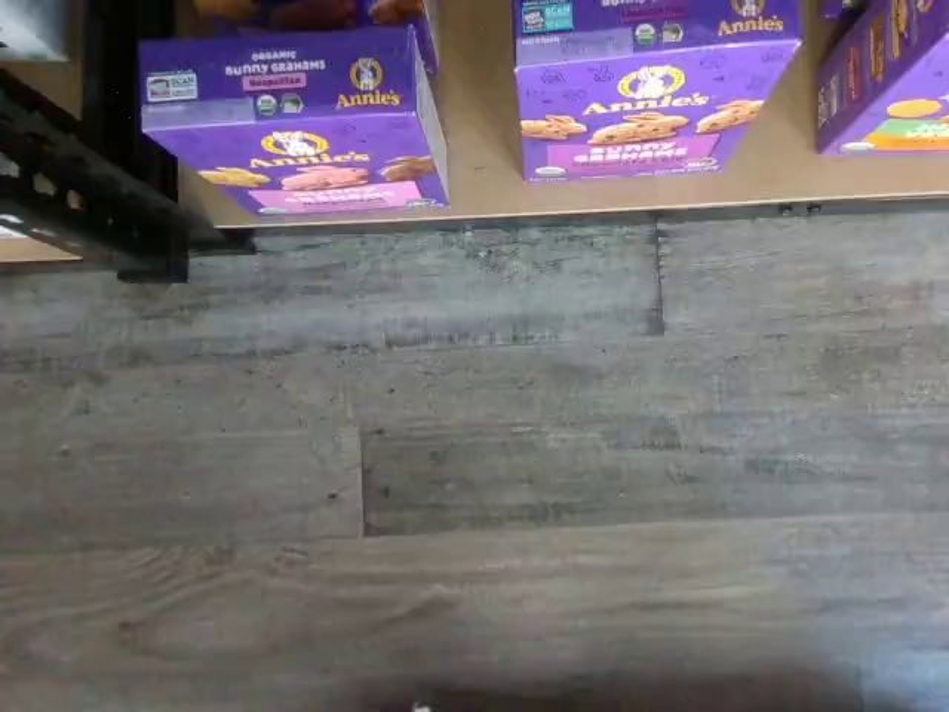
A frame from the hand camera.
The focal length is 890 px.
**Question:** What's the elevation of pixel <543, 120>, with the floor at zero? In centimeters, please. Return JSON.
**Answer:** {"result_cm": 19.8}

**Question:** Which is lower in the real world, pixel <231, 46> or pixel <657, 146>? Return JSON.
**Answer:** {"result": "pixel <657, 146>"}

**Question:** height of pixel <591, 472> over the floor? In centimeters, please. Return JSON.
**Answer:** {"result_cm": 0.0}

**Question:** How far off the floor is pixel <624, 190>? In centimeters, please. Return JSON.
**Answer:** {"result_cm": 6.8}

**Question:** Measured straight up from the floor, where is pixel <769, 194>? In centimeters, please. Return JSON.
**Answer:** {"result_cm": 6.6}

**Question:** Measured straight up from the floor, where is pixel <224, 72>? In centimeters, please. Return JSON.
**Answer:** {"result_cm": 27.4}

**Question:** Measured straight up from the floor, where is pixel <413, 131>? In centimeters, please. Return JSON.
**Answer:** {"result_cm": 24.5}

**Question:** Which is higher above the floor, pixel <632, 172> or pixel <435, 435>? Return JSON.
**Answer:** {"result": "pixel <632, 172>"}

